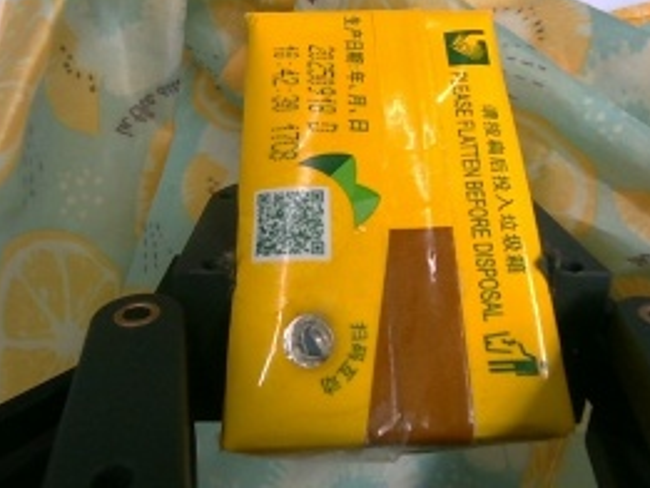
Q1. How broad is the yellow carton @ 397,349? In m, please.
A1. 0.042 metres

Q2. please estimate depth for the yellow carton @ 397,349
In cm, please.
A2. 6.9 centimetres

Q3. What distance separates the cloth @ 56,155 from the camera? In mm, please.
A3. 120 millimetres

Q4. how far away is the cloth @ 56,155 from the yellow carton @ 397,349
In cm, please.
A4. 9.0 centimetres

